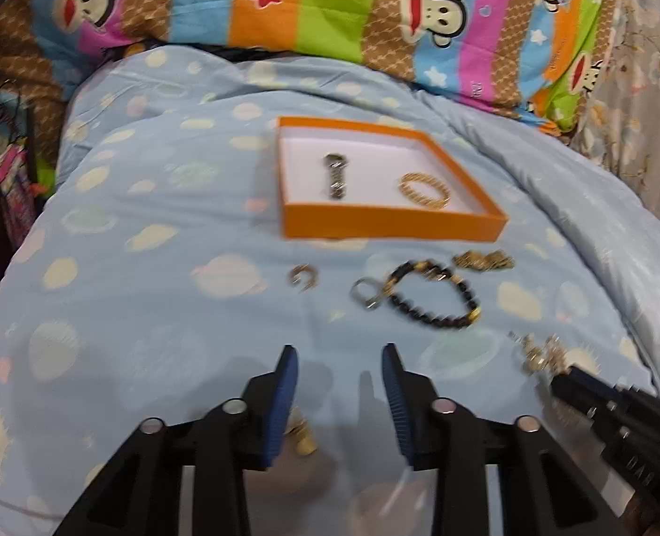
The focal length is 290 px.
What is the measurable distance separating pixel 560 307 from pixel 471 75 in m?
0.690

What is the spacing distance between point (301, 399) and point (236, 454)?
0.076 metres

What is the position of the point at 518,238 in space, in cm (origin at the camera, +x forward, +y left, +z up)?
(27.4, -21.0, 3.5)

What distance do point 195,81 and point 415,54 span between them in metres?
0.495

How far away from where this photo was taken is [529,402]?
143 mm

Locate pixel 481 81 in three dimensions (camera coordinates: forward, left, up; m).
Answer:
(0.595, -0.411, 0.521)

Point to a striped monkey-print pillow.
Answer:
(338, 13)

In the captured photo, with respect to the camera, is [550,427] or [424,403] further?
[550,427]

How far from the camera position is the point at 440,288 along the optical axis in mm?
201

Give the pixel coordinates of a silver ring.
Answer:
(367, 294)

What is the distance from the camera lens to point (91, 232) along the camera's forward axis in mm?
187

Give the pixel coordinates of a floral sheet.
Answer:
(658, 111)

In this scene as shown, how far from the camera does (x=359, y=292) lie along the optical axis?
18.8 cm

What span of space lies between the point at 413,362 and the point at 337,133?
0.305m

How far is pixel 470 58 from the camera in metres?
0.555

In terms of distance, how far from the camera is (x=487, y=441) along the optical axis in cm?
6.2

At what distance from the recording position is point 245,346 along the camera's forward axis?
0.150 meters

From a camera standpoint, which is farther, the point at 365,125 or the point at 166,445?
the point at 365,125

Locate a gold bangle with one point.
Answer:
[425, 191]

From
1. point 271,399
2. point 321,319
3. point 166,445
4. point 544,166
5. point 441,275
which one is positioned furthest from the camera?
point 544,166

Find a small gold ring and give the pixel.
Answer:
(301, 277)

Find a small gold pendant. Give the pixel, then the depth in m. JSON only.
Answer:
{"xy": [303, 436], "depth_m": 0.121}

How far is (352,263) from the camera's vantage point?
0.673 feet
